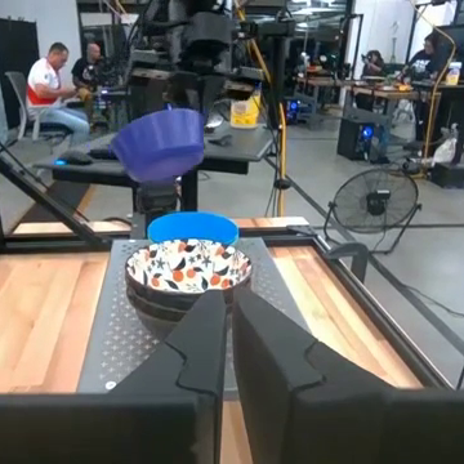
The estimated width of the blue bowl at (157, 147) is 107 millimetres.
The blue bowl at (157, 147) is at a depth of 481 millimetres.
